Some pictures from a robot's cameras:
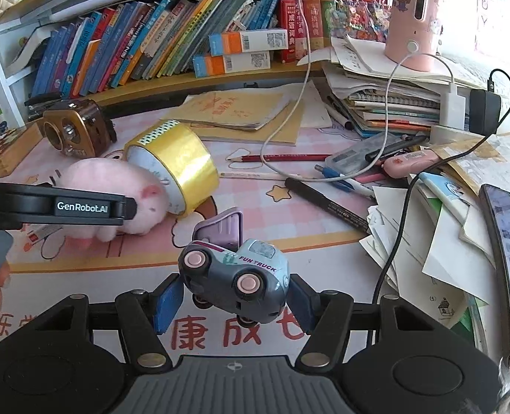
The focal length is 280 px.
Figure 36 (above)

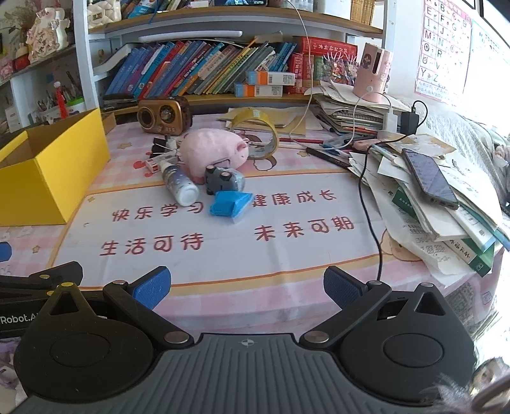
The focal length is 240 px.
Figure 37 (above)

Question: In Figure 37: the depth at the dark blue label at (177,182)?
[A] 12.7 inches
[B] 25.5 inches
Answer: [A]

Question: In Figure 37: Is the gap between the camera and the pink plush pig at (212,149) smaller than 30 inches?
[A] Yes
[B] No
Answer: [A]

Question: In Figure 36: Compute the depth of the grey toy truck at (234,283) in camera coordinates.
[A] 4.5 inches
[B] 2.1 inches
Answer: [A]

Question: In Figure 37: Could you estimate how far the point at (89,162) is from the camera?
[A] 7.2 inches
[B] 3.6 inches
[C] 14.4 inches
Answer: [C]

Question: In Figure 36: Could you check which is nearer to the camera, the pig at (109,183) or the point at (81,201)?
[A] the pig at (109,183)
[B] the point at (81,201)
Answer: [B]

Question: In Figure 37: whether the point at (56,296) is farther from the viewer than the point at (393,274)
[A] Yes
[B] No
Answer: [B]

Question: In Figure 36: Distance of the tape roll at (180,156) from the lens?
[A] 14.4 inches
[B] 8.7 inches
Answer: [B]

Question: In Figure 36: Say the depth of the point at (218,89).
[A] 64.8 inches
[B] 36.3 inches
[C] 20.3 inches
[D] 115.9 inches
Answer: [C]

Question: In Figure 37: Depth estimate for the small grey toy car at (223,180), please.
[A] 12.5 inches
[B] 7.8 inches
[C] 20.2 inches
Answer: [A]

